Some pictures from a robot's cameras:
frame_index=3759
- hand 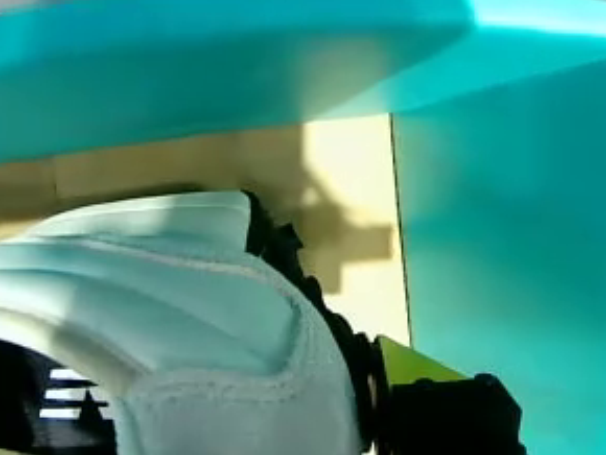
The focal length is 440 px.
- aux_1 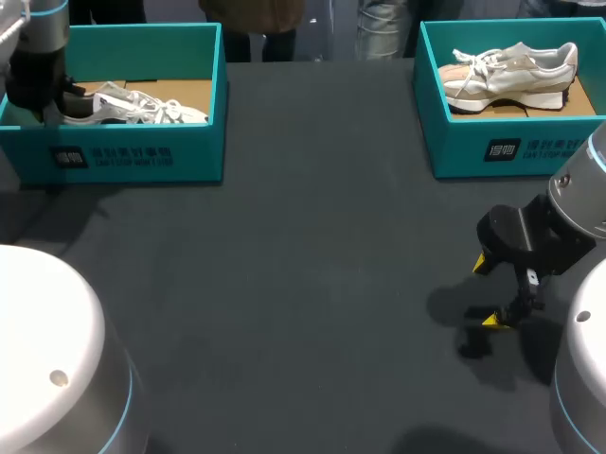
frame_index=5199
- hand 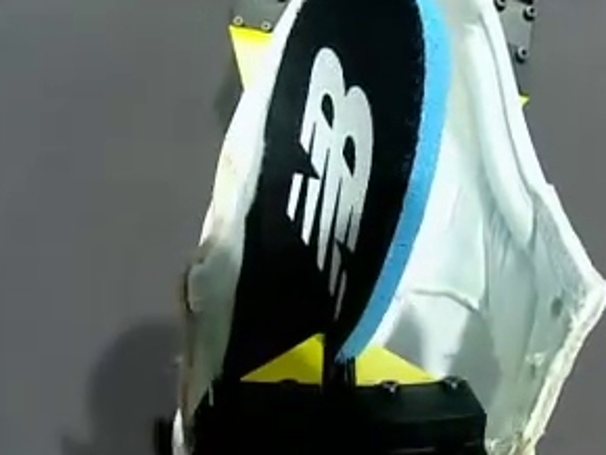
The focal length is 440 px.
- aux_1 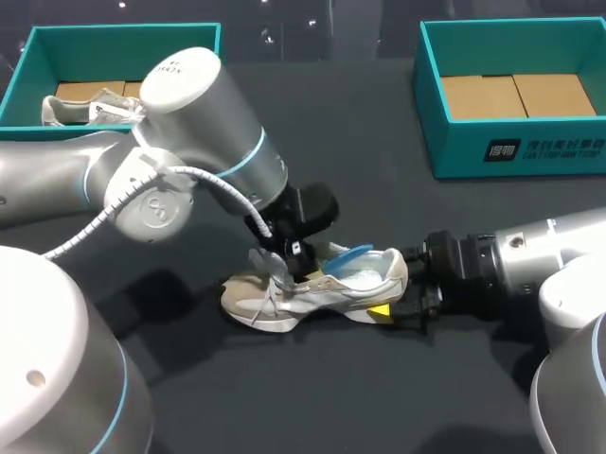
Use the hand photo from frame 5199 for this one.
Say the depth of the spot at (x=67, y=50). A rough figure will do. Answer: 21 cm
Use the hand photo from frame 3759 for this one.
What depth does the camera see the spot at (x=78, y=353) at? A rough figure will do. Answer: 7 cm
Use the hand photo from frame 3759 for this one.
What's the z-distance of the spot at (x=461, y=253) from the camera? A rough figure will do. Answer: 15 cm
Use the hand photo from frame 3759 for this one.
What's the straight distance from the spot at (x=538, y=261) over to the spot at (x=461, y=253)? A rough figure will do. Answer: 4 cm
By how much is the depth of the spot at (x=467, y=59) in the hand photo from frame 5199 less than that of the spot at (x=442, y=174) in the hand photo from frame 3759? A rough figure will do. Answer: 3 cm
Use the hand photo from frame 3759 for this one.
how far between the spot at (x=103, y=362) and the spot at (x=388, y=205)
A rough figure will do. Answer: 15 cm
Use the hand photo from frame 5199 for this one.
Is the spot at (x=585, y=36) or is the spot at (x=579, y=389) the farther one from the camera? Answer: The spot at (x=585, y=36)
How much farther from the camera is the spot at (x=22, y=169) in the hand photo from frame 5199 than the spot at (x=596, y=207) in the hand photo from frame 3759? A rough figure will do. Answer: 11 cm
